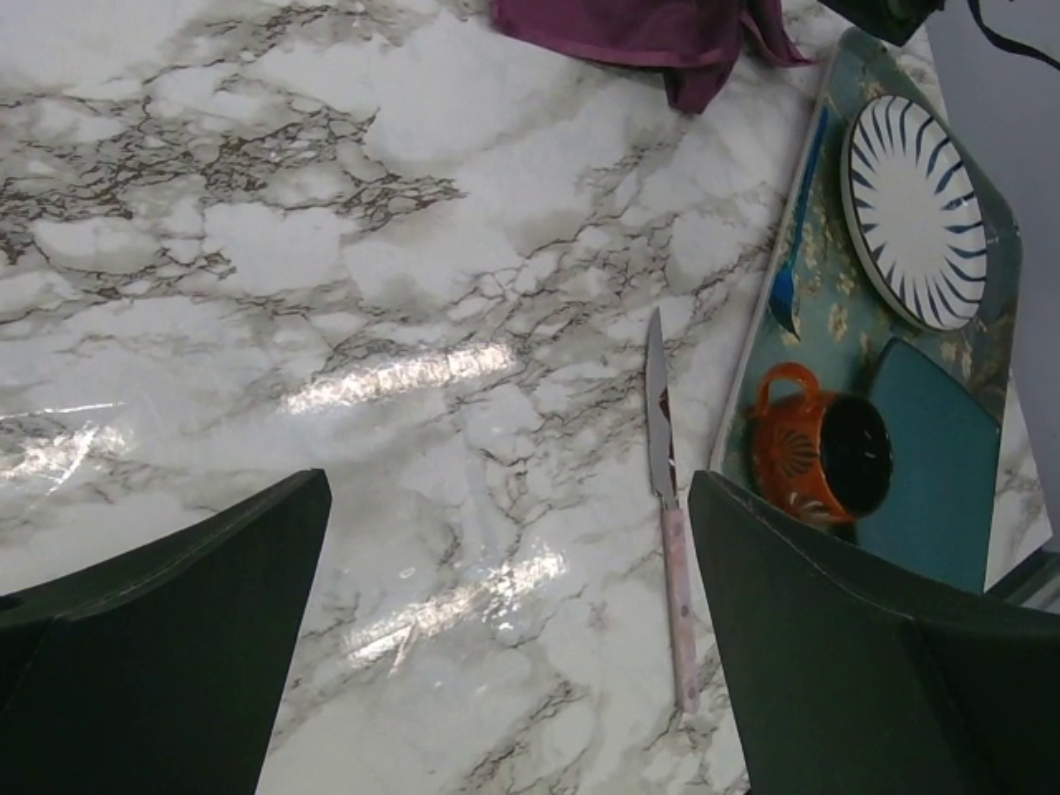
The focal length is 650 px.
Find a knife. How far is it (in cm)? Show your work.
Location: (668, 505)
Endpoints: (647, 326), (692, 713)
Apparent size = √((692 − 647)² + (713 − 326)²) = 390 px
Real size ≈ 22.8 cm
Depth = focal length × real size / apparent size = 650 × 22.8 / 390 = 38.0 cm
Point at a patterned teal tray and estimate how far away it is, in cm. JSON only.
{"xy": [837, 307], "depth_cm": 48.1}
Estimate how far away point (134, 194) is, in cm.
25.9
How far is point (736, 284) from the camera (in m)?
0.437
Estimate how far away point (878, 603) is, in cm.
7.5
